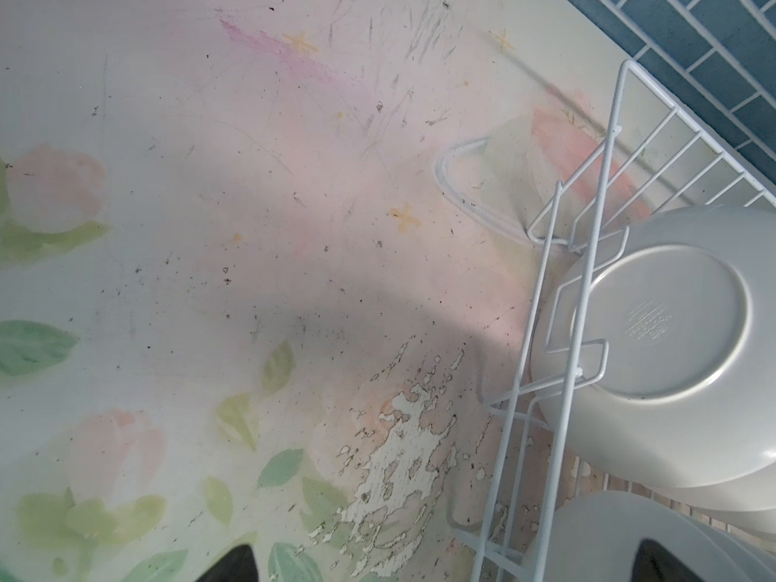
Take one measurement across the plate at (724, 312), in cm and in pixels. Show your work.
Actual span ≈ 16.1 cm
Opposite edges: (698, 486), (743, 207)
Span in pixels = √((743 - 698)² + (486 - 207)²) = 283 px
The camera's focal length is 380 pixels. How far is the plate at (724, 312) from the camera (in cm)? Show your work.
Depth = focal length · actual span / span in pixels = 380 · 16.1 / 283 = 21.6 cm
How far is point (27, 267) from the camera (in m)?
0.189
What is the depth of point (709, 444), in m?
0.204
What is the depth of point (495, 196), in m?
0.327
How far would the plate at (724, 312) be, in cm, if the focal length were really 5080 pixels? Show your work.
Depth = focal length · actual span / span in pixels = 5080 · 16.1 / 283 = 289.0 cm
